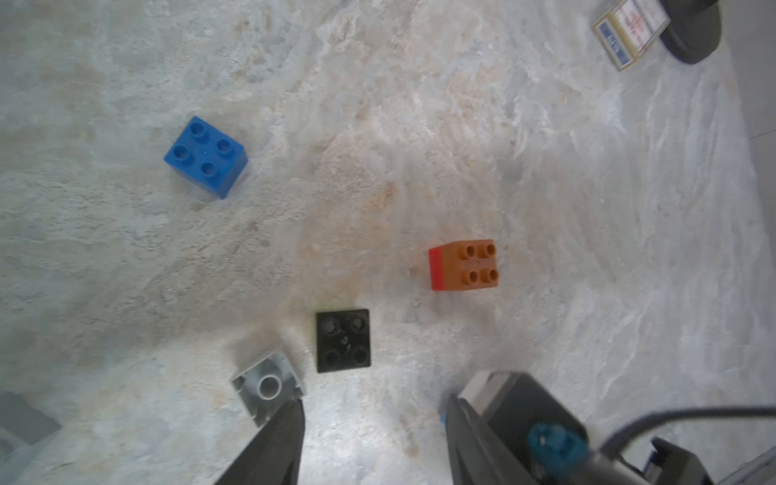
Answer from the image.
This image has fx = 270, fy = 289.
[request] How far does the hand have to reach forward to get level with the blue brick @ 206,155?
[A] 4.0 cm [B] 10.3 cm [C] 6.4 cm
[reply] B
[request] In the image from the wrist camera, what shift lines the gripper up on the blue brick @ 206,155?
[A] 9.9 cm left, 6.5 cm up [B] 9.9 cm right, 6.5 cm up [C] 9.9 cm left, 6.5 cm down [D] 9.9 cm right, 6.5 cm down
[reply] A
